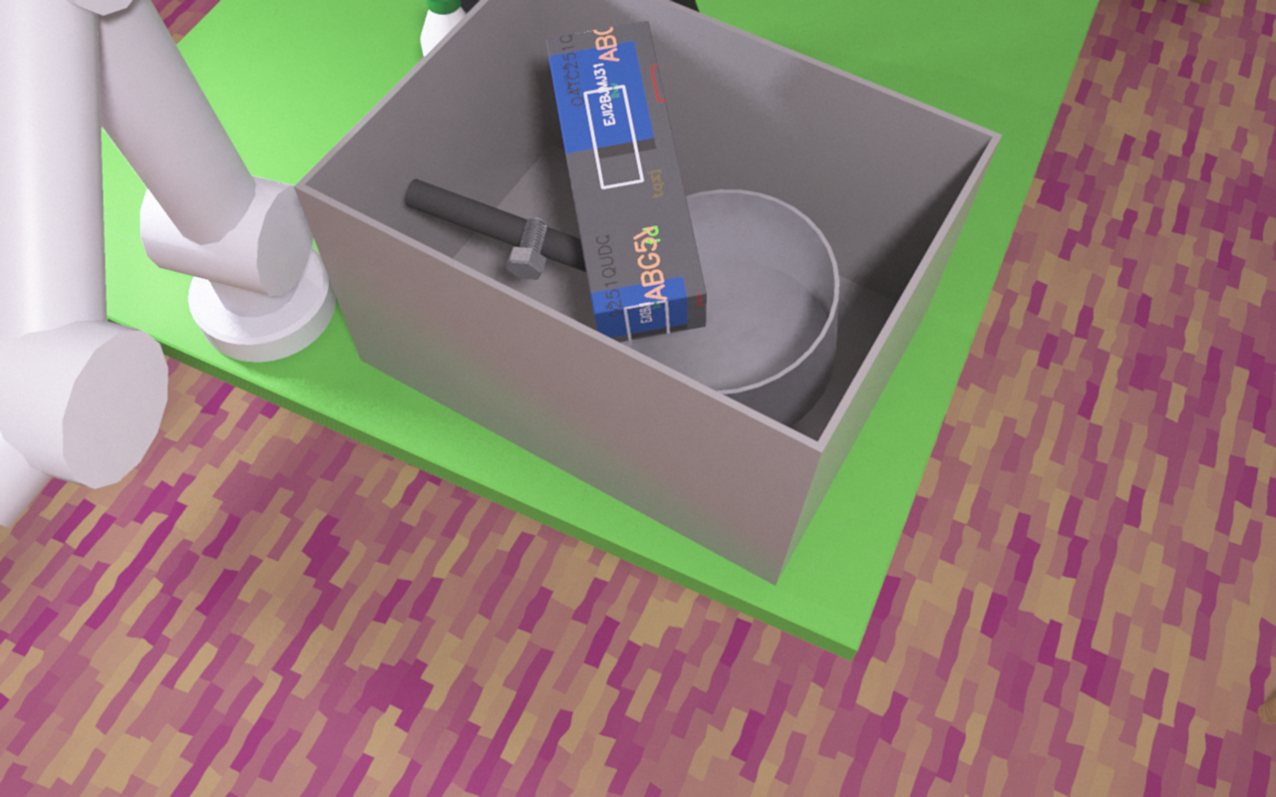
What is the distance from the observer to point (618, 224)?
721 mm

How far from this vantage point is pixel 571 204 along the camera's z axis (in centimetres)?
101.2

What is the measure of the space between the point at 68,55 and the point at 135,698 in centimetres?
114.1

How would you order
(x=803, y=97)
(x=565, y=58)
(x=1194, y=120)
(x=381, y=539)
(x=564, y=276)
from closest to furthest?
(x=565, y=58) < (x=803, y=97) < (x=564, y=276) < (x=381, y=539) < (x=1194, y=120)

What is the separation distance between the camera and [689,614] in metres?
1.534

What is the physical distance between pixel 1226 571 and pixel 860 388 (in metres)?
1.191

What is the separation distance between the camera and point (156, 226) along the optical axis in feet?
2.684

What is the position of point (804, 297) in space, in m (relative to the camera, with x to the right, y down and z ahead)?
(0.133, -0.080, 0.852)

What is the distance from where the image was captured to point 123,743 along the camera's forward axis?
143.1cm

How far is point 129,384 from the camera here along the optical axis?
59.2 cm

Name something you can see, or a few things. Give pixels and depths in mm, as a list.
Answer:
- box [627,183]: 730 mm

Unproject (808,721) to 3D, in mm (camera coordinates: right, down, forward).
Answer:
(233, 440, 1459)

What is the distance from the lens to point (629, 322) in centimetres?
72.6

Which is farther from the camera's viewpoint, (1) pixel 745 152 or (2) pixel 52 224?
(1) pixel 745 152

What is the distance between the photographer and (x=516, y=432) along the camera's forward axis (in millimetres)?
862

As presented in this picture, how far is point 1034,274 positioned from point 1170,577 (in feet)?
1.846

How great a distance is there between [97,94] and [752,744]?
3.786 ft
